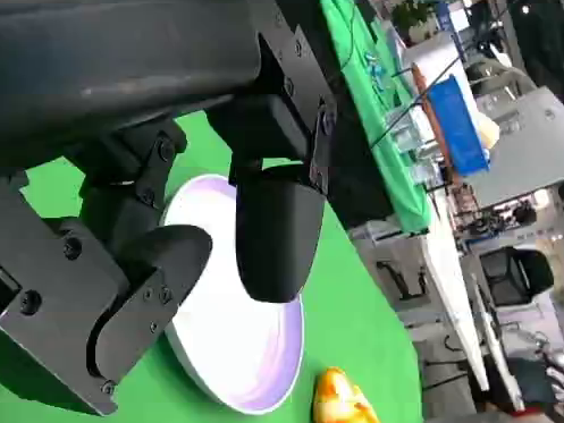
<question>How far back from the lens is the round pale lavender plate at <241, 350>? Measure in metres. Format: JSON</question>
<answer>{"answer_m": 0.370}</answer>
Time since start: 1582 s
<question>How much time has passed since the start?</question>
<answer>1582 seconds have passed since the start.</answer>
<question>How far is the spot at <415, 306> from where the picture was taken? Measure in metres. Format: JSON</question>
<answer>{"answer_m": 1.496}</answer>
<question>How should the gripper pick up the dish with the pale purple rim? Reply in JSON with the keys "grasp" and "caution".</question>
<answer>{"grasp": "Pinch the rim with one finger inside and one outside.", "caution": "Close gently and keep it level while lifting."}</answer>
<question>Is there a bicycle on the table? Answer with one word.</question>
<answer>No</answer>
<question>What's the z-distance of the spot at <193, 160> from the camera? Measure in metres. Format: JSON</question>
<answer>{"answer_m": 0.413}</answer>
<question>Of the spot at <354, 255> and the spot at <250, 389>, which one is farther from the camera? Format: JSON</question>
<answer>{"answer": "spot at <354, 255>"}</answer>
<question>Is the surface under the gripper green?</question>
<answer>Yes, the surface under the gripper is green.</answer>
